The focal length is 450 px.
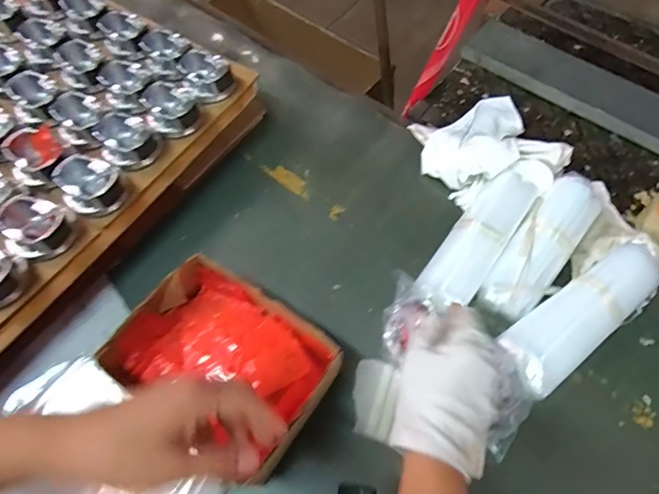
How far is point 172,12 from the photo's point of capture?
2.761ft

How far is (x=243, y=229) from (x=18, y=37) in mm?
449

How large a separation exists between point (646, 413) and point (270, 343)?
42.8cm

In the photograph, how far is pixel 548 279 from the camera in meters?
0.538

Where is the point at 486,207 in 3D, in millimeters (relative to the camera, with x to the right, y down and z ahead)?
(203, -51, 573)

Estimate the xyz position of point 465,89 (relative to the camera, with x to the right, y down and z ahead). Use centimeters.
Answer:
(22.7, -26.2, 73.7)

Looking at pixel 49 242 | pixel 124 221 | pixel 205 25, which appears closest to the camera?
pixel 49 242

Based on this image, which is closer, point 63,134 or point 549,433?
point 549,433

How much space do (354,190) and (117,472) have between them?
0.467 metres

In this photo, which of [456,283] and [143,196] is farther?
[143,196]

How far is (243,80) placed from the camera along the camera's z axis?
0.648 metres

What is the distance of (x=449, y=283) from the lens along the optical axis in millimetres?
520

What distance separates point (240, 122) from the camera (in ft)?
2.219

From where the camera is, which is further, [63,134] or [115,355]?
[63,134]

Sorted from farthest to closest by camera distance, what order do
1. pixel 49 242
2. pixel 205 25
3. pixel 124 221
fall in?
pixel 205 25
pixel 124 221
pixel 49 242

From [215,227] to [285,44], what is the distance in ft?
2.414

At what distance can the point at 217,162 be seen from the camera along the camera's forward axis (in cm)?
67.9

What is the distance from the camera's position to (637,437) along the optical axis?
47.6 centimetres

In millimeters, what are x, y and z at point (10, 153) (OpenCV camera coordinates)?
(-402, -118, 586)

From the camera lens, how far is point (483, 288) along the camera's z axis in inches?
21.56

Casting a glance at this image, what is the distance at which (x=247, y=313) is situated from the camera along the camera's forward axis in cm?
51.5

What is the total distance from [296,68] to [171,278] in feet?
1.443

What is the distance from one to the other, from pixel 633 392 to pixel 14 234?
734mm
